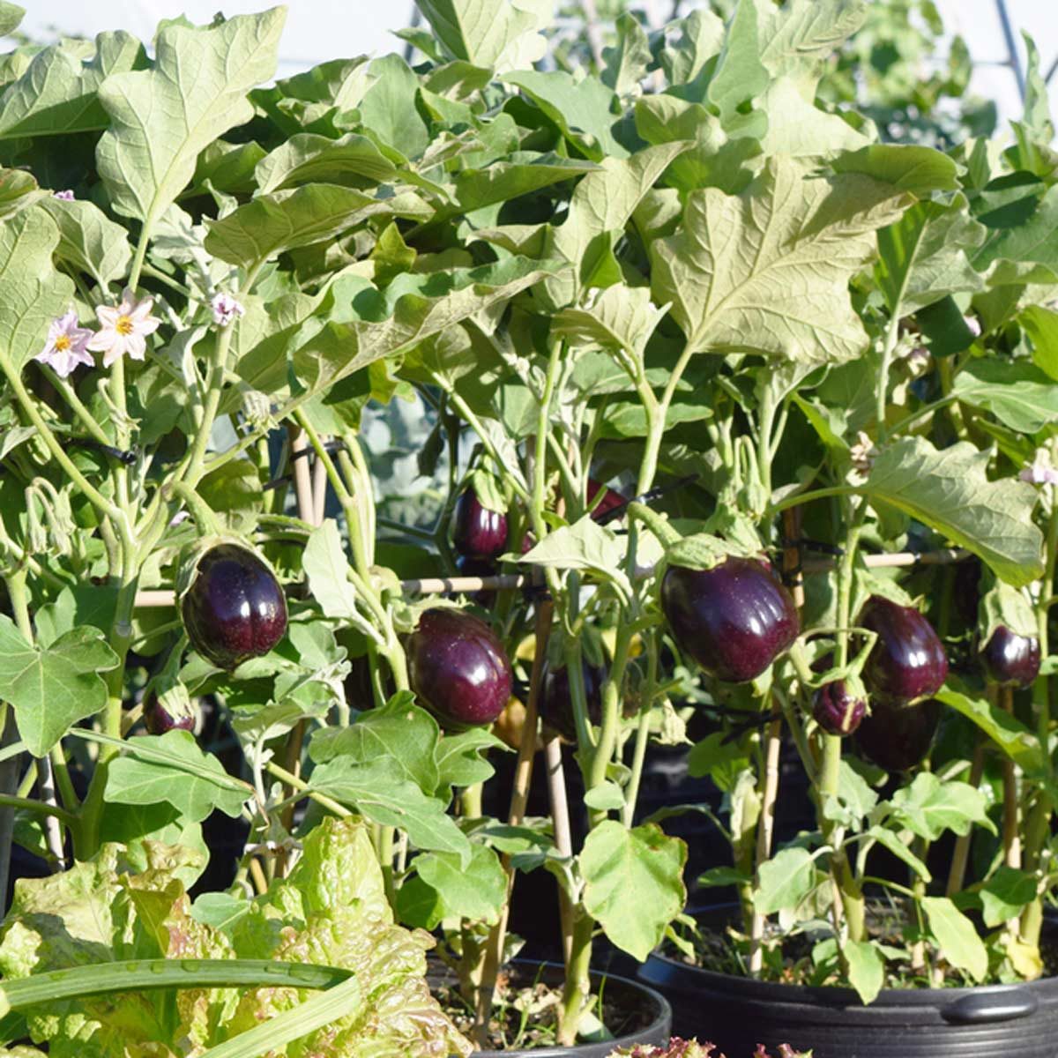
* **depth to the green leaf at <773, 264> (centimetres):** 184
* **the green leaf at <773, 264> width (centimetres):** 14
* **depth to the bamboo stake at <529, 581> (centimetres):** 202
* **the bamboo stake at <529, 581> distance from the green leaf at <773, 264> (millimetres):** 364
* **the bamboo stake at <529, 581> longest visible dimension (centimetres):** 69
